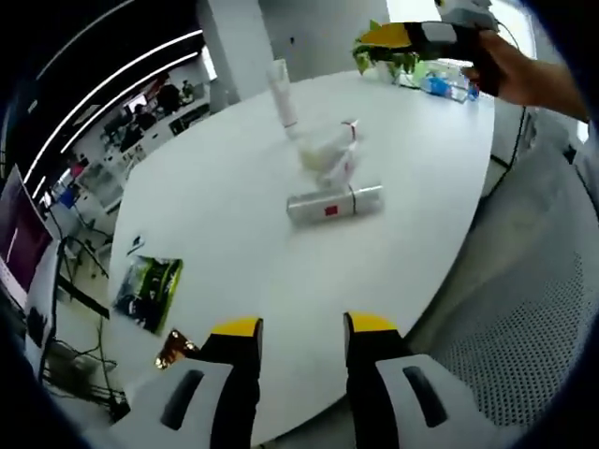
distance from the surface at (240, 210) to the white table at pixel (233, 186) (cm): 7.3
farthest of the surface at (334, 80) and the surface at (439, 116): surface at (334, 80)
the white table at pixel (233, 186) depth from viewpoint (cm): 34.2
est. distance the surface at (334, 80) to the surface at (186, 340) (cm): 126.3
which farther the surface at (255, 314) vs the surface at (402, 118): surface at (402, 118)
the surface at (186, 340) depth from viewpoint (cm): 16.8
